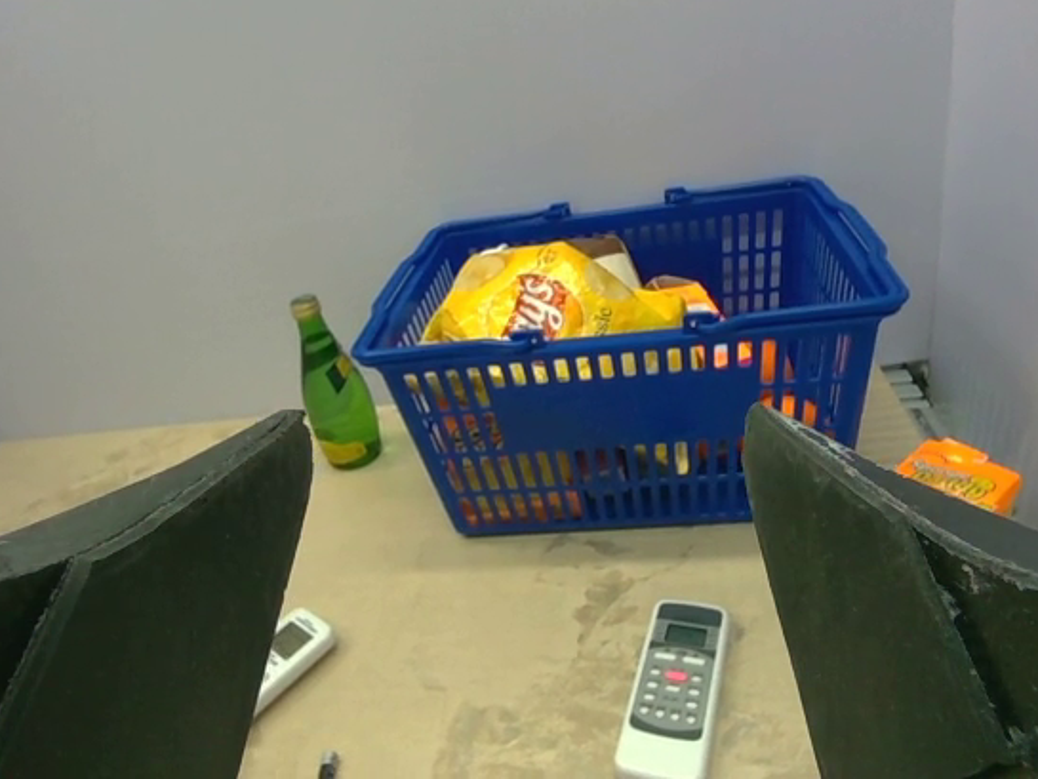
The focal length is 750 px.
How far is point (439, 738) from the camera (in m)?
0.493
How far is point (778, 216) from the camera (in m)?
0.736
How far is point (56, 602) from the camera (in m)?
0.070
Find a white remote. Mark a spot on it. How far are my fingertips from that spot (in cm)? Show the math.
Where the fingertips would meet: pixel (524, 423), depth ≈ 14.9 cm
White remote: pixel (675, 698), depth ≈ 47.0 cm
Ahead = object depth - fingertip depth = 47.0 - 14.9 = 32.1 cm
Right of the fingertips ≈ 9.2 cm
Down from the fingertips ≈ 21.2 cm
Straight-line distance = √(ahead² + right² + down²) = √(32.1² + 9.2² + 21.2²) = 39.6 cm
